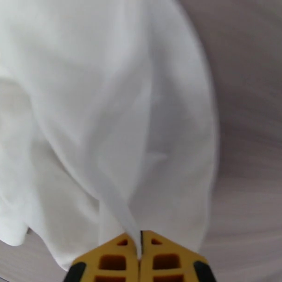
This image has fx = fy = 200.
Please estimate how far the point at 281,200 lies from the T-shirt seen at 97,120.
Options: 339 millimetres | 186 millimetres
186 millimetres

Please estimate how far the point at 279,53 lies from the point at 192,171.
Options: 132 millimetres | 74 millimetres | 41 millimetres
132 millimetres

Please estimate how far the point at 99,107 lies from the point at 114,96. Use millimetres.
11 millimetres

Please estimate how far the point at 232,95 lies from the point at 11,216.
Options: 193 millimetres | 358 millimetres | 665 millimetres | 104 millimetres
193 millimetres

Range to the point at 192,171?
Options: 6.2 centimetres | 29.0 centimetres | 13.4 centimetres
13.4 centimetres

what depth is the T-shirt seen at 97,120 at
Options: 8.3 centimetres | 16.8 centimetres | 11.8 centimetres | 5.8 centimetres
11.8 centimetres

